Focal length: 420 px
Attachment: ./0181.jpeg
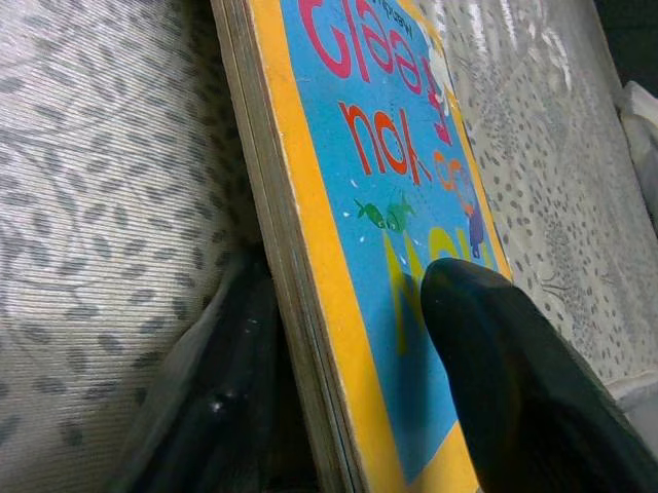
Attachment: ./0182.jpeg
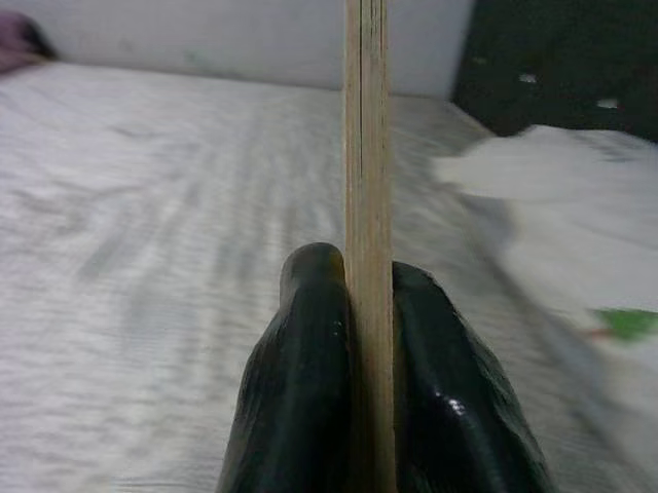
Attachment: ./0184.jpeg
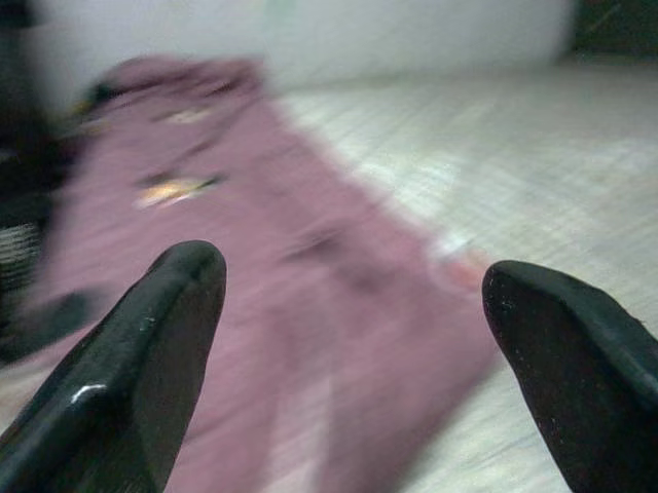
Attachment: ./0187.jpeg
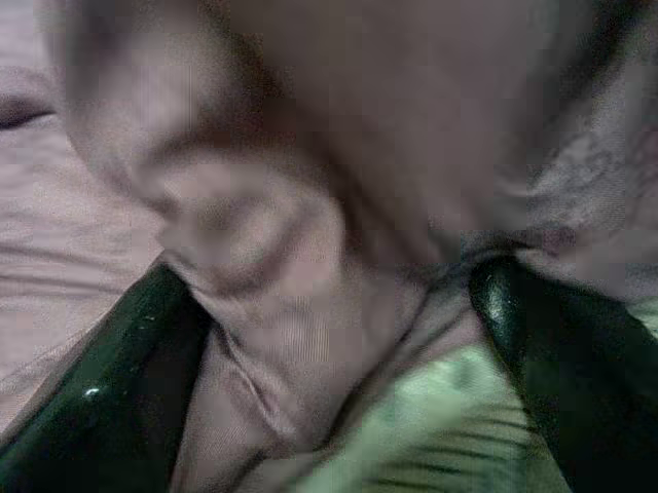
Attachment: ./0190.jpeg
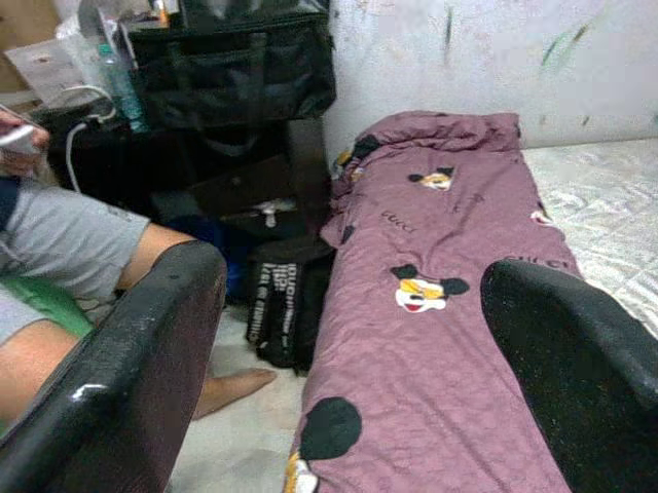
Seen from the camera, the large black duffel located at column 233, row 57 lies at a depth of 91.5 cm.
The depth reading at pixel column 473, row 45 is 120.4 cm.
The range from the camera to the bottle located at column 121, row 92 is 112.2 cm.
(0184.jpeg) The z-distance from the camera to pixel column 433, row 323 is 32.1 cm.
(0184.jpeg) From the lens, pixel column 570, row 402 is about 7.0 cm away.
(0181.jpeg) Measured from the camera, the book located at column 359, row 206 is 10.3 cm away.
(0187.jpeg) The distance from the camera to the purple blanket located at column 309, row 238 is 6.2 cm.
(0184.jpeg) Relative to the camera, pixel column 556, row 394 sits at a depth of 7.3 cm.
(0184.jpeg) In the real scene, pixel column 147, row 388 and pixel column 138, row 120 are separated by 100.8 cm, point to point.
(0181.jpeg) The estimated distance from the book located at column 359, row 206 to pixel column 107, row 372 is 6.4 cm.
